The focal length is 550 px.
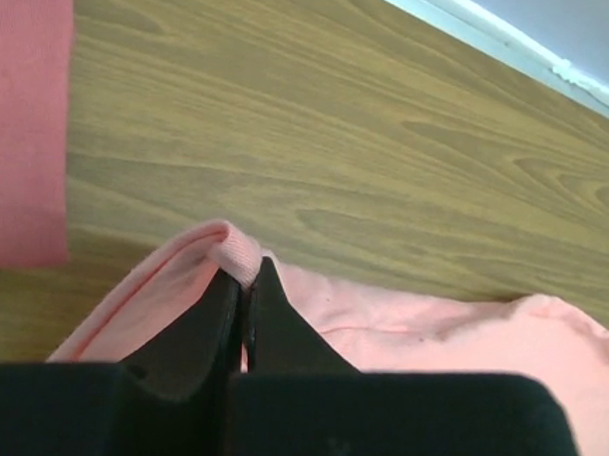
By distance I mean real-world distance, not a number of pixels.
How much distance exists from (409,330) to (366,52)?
15.8cm

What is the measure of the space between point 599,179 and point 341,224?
0.796 ft

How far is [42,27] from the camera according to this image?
0.534 ft

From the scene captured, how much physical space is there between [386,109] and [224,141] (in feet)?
0.344

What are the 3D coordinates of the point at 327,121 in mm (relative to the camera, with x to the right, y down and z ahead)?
(12, -57, 294)

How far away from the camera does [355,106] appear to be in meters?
0.304

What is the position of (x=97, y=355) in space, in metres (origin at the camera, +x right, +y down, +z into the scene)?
(-0.078, 0.048, 0.206)

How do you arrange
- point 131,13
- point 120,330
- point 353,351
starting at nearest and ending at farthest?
point 120,330, point 131,13, point 353,351

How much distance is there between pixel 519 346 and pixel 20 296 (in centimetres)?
28.7

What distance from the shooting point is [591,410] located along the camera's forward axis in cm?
38.8

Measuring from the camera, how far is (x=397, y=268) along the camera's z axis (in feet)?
1.023

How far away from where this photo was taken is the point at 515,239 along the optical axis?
0.367 meters

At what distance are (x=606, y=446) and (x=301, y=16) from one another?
0.350 m

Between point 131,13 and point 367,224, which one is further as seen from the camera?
point 367,224

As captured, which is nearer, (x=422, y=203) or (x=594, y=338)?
(x=422, y=203)

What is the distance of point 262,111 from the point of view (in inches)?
10.74

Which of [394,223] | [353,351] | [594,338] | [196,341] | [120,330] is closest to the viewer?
[196,341]

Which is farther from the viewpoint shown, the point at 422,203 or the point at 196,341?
the point at 422,203

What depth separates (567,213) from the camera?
39.8 cm

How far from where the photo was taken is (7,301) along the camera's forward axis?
0.681 feet

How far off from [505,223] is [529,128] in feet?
0.238

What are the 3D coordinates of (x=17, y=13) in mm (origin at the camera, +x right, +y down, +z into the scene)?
(-88, -66, 159)

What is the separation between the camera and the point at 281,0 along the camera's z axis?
0.284 metres
